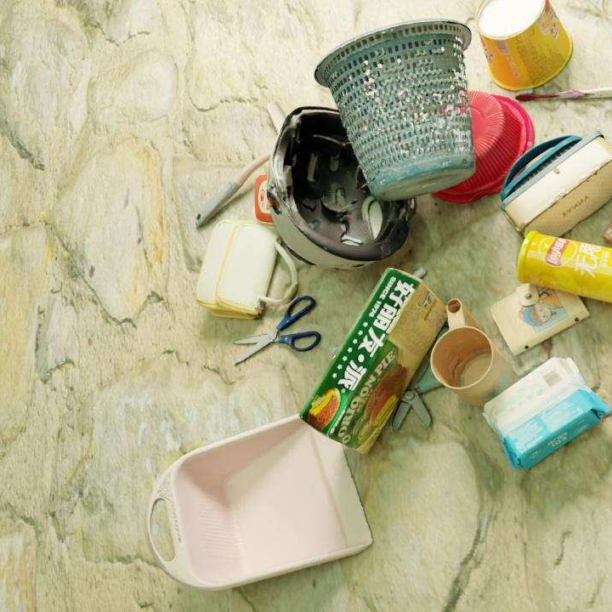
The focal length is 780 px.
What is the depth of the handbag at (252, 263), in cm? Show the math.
Edges: (199, 275), (297, 275)
Physical size across the line of sight ~ 16.3 cm
Size in pixels = 297 - 199 = 98 px
Depth = focal length * physical size / size in pixels = 780 * 16.3 / 98 = 129.7 cm
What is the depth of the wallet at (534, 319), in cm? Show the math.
Edges: (503, 339), (579, 297)
Physical size across the line of sight ~ 11.8 cm
Size in pixels = sqrt((579 - 503)**2 + (339 - 297)**2) = 87 px
Depth = focal length * physical size / size in pixels = 780 * 11.8 / 87 = 105.8 cm
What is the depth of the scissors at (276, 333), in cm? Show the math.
Edges: (238, 360), (318, 344)
Physical size across the line of sight ~ 13.2 cm
Size in pixels = sqrt((318 - 238)**2 + (360 - 344)**2) = 82 px
Depth = focal length * physical size / size in pixels = 780 * 13.2 / 82 = 125.6 cm
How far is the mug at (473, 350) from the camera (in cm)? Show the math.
Edges: (447, 304), (510, 385)
Physical size across the line of sight ~ 13.6 cm
Size in pixels = sqrt((510 - 447)**2 + (385 - 304)**2) = 103 px
Depth = focal length * physical size / size in pixels = 780 * 13.6 / 103 = 103.0 cm
